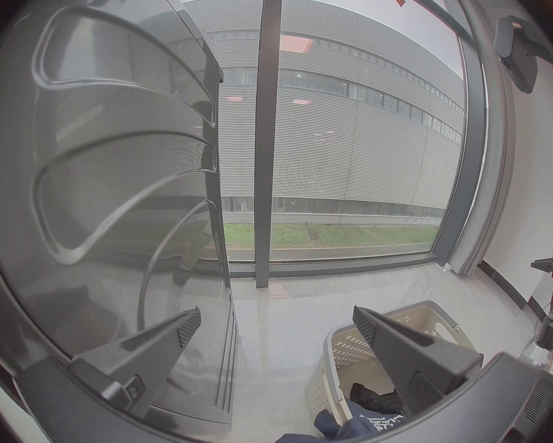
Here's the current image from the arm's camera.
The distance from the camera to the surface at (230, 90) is 564 mm.
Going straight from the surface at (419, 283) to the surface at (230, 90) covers 1518 mm.
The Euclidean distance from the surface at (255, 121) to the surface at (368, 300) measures 982 mm.
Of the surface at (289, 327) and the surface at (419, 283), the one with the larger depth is the surface at (419, 283).
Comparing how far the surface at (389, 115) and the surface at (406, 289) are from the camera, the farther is the surface at (406, 289).
